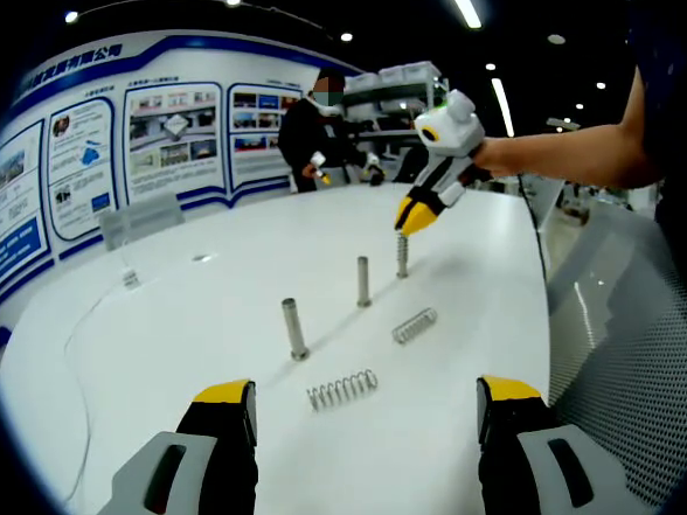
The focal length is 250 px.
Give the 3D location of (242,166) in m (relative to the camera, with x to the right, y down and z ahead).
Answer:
(-1.037, -0.928, 2.259)

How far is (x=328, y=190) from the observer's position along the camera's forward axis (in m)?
1.434

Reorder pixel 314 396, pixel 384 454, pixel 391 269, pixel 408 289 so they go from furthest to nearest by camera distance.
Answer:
pixel 391 269 > pixel 408 289 > pixel 314 396 > pixel 384 454

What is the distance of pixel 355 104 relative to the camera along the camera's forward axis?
297.6 cm

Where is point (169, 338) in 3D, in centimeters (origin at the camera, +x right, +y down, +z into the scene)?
(-20.9, 9.2, 23.1)

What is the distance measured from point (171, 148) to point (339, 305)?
2237 mm

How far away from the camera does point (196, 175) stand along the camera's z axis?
75.03 inches

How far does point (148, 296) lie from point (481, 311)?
1.652ft

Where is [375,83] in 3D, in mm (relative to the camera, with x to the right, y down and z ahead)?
(322, -1970, 2280)

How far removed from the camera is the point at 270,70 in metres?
2.067

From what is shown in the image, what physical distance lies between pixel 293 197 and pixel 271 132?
5.431 ft

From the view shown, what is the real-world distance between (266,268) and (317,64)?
3.270 meters

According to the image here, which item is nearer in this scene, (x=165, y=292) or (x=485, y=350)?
(x=485, y=350)

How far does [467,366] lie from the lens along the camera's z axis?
0.596ft

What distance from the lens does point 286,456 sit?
120 mm

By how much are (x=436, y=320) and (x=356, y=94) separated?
10.060 ft

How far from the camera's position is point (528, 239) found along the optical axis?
49.2cm

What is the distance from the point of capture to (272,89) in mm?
2194

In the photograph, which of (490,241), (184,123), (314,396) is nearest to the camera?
(314,396)

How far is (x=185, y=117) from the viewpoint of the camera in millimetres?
1606

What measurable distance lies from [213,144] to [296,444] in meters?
2.476

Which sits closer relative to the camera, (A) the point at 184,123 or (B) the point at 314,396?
(B) the point at 314,396

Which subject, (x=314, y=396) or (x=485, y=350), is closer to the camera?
(x=314, y=396)
